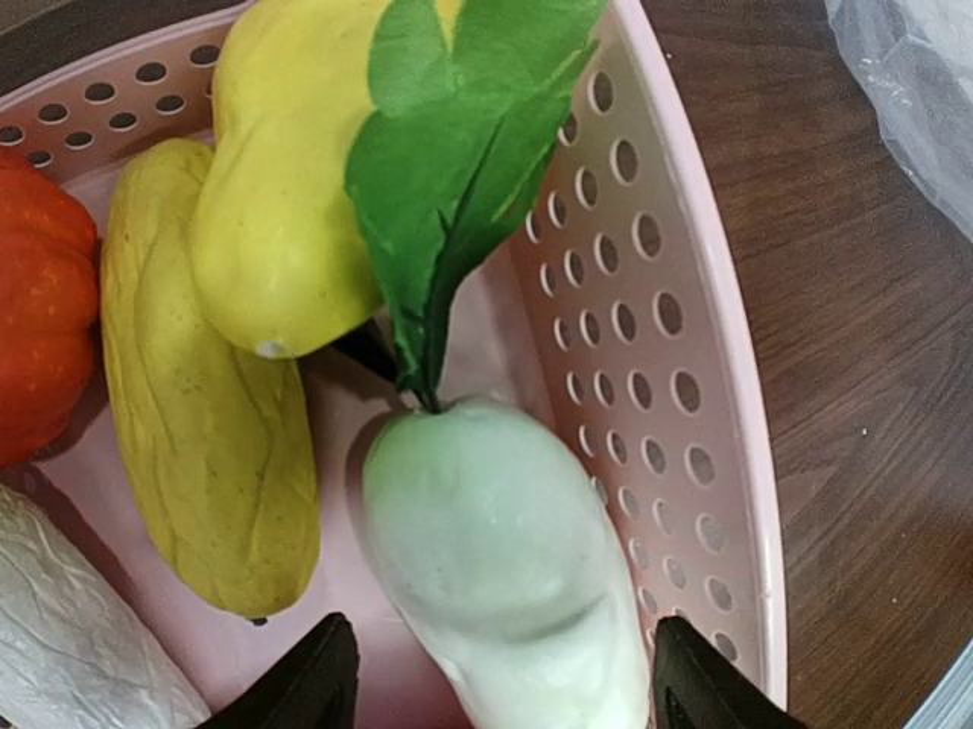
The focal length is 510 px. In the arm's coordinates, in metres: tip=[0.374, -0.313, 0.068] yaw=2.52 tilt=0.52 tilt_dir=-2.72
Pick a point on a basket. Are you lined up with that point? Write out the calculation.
Basket: at (602, 322)
Where the gripper would land: (497, 632)
Gap right in the picture ≈ 0.027 m
Gap up in the picture ≈ 0.066 m
Picture right, in the arm's axes = (cos(yaw), sin(yaw)) = (cos(2.52), sin(2.52)) = (-0.813, 0.582)
Picture up, in the arm's axes = (-sin(yaw), cos(yaw)) = (-0.582, -0.813)
Move = gap right × picture right + gap up × picture up = 0.027 × (-0.813, 0.582) + 0.066 × (-0.582, -0.813) = (-0.060, -0.038) m
New position = tip + move = (0.374, -0.313) + (-0.060, -0.038) = (0.314, -0.351) m
Distance to move = √((-0.060)² + (-0.038)²) = 0.071 m
Lined up (within 0.02 m)? 0.071 ≥ 0.02, so no
